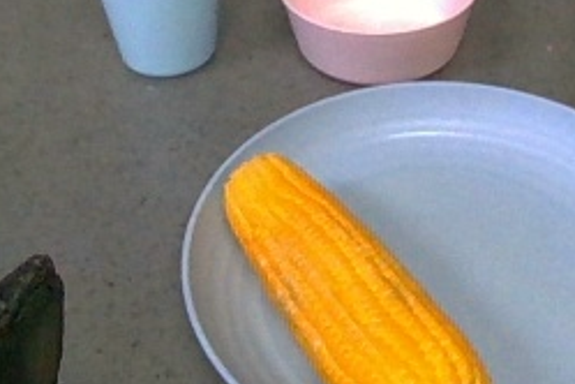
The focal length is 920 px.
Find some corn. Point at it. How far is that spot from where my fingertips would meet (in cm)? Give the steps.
Where the fingertips would meet: at (435, 277), depth ~ 10.0 cm
Corn: at (391, 355), depth ~ 32.0 cm
Forward = object depth - fingertip depth = 32.0 - 10.0 = 22.0 cm
Right of the fingertips ~ 0.2 cm
Down from the fingertips ~ 7.6 cm
Total distance = sqrt(forward**2 + right**2 + down**2) = sqrt(22.0**2 + 0.2**2 + 7.6**2) = 23.3 cm
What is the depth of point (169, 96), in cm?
52.9
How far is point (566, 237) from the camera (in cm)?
42.4
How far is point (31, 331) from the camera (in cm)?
8.9
